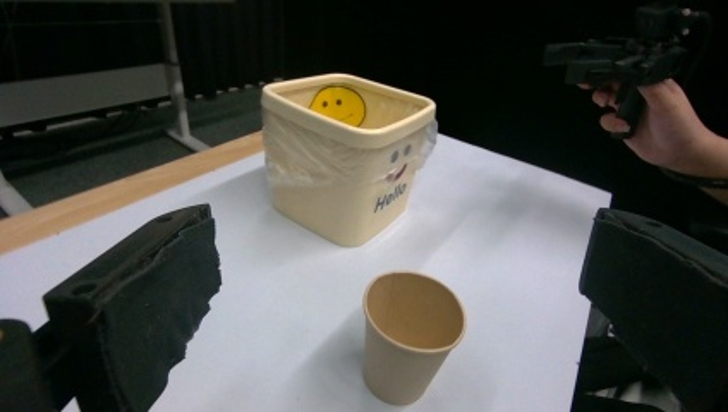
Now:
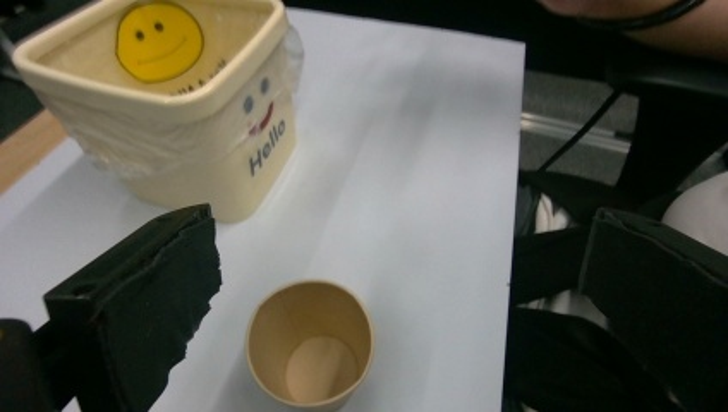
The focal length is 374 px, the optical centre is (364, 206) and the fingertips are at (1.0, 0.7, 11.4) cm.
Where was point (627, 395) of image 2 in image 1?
out of view
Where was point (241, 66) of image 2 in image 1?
[401, 127]
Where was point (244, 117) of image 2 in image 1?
[389, 164]
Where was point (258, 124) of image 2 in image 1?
[394, 174]
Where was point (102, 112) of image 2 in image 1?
[302, 131]
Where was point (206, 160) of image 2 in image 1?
[355, 182]
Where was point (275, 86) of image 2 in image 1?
[413, 153]
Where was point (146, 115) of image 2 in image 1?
[332, 137]
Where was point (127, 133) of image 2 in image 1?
[311, 149]
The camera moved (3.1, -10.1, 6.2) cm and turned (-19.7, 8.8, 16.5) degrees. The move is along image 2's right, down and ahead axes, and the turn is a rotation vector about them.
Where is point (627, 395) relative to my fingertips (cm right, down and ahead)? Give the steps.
Match in image 1: out of view, so can't triangulate
Estimated depth ≈ 24.5 cm
Right of the camera ≈ 17.5 cm
Down from the camera ≈ 12.6 cm
Offset = (right, down, depth) - fingertips = (17.5, 12.6, 24.5) - (1.0, 0.7, 11.4) = (16.5, 11.9, 13.1) cm
Would the fingertips close on that exact spot? no
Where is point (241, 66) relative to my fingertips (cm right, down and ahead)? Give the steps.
Match in image 1: (401, 127)
Lens distortion: small
With the camera's turn undone = (401, 127) rotated by (19.7, -8.8, -16.5) degrees = (297, -23)
Parallax in y = -23 - 66 = -89 px
Pixels from centre = -23 - 206 = -229 px
Depth = (focal length × move down - pixels from centre × move ahead) / parallax = (374 × (-10.1) - (-229) × 6.2) / (-89) = (-3777.4 - (-1419.8)) / (-89) = -2357.6 / (-89) = 26.5 cm
Right of the camera = (x - centre x) × depth / focal length = (241 - 364) × 26.5 / 374 = -8.7 cm
Down from the camera = (y - centre y) × depth / focal length = (66 - 206) × 26.5 / 374 = -9.9 cm
Offset = (right, down, depth) - fingertips = (-8.7, -9.9, 26.5) - (1.0, 0.7, 11.4) = (-9.7, -10.6, 15.1) cm
Would the fingertips close on that exact spot? no
